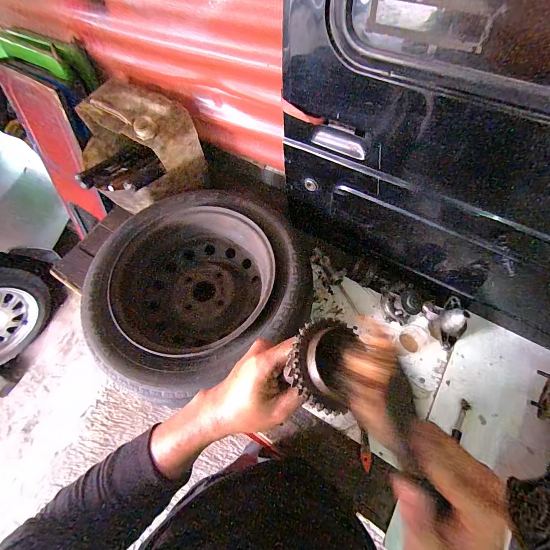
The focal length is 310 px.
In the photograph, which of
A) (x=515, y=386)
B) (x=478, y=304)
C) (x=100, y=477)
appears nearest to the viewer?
(x=100, y=477)

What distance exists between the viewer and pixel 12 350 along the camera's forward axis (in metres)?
1.534

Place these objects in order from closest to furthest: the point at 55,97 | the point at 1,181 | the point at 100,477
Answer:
1. the point at 100,477
2. the point at 55,97
3. the point at 1,181

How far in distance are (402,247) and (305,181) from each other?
0.938ft

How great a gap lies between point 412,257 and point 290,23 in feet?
1.797

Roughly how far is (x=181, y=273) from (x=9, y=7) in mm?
974

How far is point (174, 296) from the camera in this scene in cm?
76.4

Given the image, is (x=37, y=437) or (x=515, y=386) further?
(x=37, y=437)

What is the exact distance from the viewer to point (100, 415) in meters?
1.328

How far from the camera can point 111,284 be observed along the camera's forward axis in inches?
27.22

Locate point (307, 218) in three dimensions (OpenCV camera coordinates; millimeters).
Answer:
(84, -145, 795)

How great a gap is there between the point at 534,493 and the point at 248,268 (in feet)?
2.320

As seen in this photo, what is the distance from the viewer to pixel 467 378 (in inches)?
28.32

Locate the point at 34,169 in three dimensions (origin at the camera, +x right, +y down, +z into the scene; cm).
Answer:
(-108.9, -47.7, 139.2)

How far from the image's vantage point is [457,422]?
2.233 ft

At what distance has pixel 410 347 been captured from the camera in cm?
72.2

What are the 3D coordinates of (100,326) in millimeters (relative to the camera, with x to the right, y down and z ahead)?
(-369, 109, 651)

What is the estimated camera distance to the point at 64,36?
0.883 meters

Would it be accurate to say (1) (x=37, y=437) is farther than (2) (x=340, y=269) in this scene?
Yes

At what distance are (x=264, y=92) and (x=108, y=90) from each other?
0.434 meters

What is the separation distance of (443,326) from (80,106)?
1089 millimetres

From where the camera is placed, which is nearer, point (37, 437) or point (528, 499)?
point (528, 499)

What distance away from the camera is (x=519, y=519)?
50.0 cm
